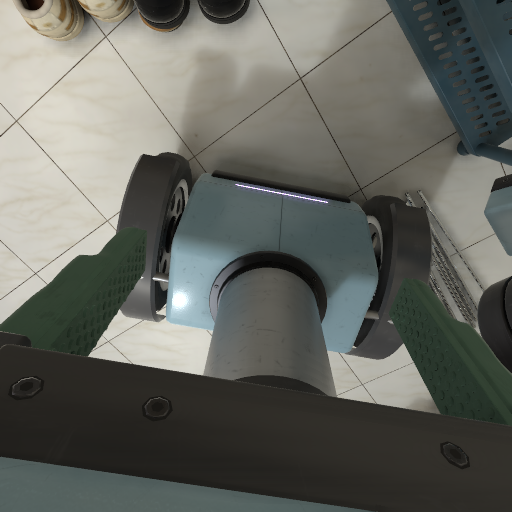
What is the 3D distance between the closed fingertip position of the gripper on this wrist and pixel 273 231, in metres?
0.446

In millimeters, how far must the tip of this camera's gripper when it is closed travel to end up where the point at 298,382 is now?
215

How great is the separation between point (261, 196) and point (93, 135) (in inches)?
18.52

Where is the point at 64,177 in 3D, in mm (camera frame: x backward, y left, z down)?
(-880, 485, -199)

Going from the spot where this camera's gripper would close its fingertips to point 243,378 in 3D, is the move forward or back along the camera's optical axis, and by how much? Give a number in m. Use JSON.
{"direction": "forward", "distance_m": 0.182}

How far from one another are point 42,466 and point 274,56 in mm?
841

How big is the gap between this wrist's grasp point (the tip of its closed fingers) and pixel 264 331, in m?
0.256

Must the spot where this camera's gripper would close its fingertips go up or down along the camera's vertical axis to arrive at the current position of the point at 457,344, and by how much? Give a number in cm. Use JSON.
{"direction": "down", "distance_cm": 2.1}

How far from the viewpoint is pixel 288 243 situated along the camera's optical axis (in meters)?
0.581

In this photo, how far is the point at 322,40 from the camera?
73.2cm

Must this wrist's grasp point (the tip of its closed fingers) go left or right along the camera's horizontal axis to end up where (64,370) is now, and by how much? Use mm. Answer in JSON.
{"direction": "left", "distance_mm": 40}

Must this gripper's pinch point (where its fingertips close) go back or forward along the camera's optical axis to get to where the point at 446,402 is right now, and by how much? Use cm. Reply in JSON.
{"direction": "back", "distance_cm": 4.4}

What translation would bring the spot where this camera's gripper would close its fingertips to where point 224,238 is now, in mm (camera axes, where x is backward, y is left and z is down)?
(-412, 59, -36)

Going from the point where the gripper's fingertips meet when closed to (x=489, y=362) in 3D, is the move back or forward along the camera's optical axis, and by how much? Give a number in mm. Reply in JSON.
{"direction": "back", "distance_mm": 47}

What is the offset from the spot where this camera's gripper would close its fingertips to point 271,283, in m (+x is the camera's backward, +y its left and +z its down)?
(-0.339, -0.014, 0.031)

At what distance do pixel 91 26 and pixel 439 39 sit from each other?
70.9cm

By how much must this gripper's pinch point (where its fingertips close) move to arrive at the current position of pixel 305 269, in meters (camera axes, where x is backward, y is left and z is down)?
(-0.396, -0.070, 0.014)

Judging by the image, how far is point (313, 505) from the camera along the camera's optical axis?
0.047m

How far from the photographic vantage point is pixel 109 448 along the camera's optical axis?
49mm

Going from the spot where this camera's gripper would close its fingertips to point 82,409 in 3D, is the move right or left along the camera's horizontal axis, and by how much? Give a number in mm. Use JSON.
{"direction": "left", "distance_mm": 34}
